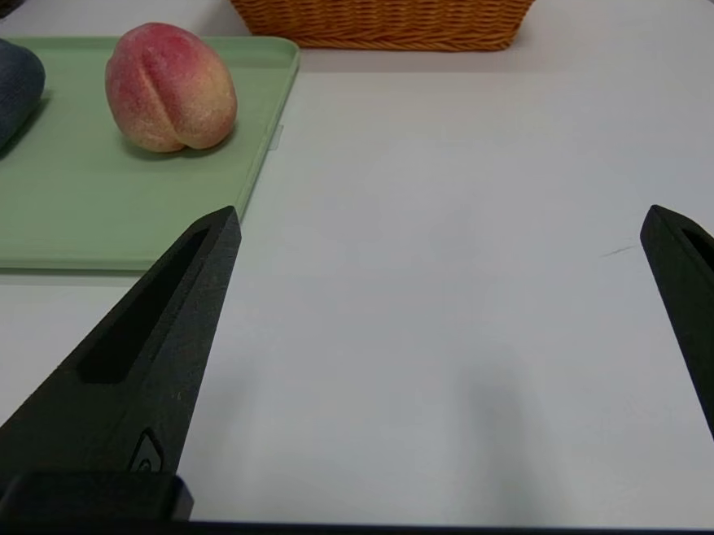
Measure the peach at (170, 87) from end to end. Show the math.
Actual size ≈ 6.9 cm
Opposite edges: (106, 87), (233, 87)
Size in pixels = 233 - 106 = 127 px
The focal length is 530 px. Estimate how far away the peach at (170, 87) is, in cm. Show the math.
Depth = focal length · actual size / size in pixels = 530 · 6.9 / 127 = 28.8 cm
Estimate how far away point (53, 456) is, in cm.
6.0
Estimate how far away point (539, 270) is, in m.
0.261
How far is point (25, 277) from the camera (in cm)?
25.7
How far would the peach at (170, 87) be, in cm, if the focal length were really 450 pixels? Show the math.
Depth = focal length · actual size / size in pixels = 450 · 6.9 / 127 = 24.4 cm
